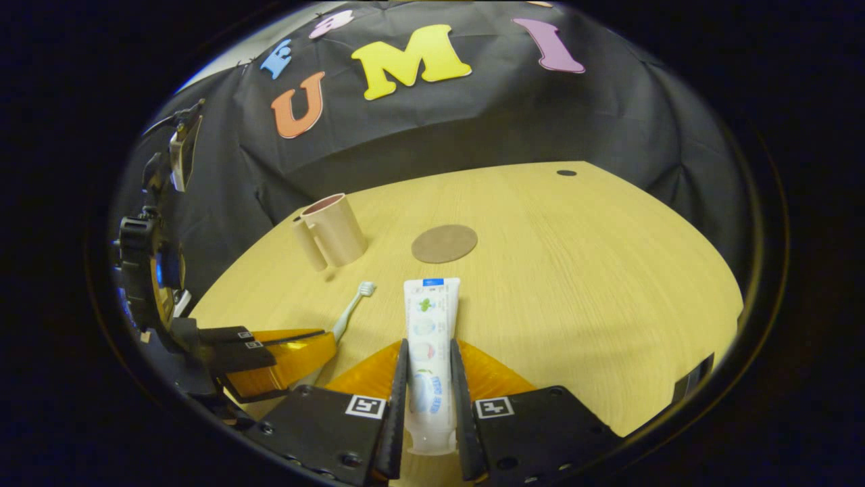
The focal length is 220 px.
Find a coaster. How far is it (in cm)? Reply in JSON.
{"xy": [444, 243], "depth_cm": 29.6}
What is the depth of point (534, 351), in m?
0.134
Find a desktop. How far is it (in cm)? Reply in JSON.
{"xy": [574, 284], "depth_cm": 17.5}
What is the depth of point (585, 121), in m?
0.405
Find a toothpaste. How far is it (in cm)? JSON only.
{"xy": [430, 325], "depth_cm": 13.5}
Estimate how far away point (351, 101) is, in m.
0.523
